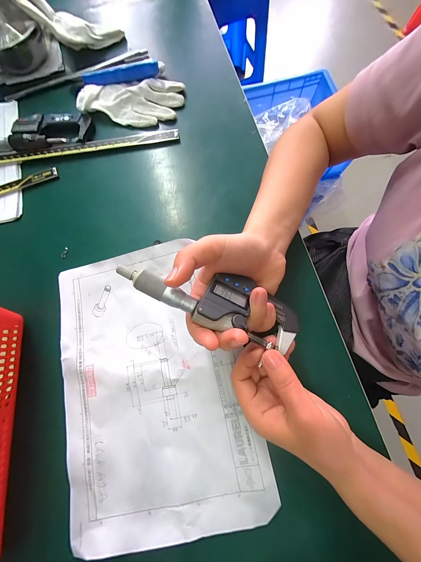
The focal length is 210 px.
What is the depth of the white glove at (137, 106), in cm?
31.6
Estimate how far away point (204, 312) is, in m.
0.165
